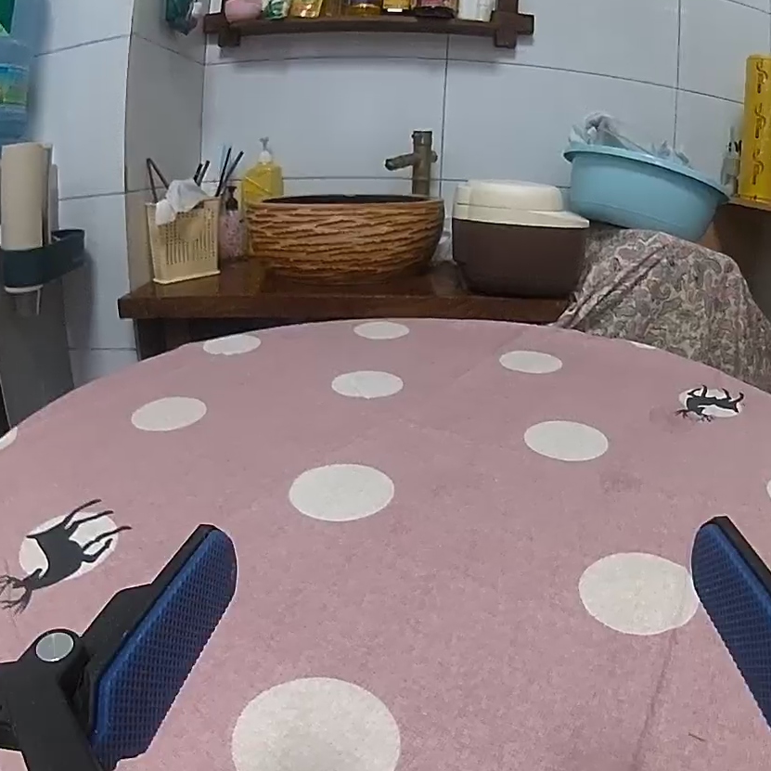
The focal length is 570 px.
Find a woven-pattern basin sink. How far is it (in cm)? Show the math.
Position in the image: (346, 232)
Edges: (346, 195), (346, 281)
Apparent span = 281 - 195 = 86 px
True span ≈ 14.6 cm
Depth = focal length × true span / apparent span = 570 × 14.6 / 86 = 96.8 cm
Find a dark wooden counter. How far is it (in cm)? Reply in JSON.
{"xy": [276, 297], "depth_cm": 89.9}
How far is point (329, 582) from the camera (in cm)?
28.2
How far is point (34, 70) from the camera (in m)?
0.74
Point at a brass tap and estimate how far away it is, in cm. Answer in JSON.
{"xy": [417, 159], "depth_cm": 118.7}
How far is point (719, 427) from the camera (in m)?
0.49
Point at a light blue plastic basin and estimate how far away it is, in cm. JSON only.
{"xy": [637, 192], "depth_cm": 98.5}
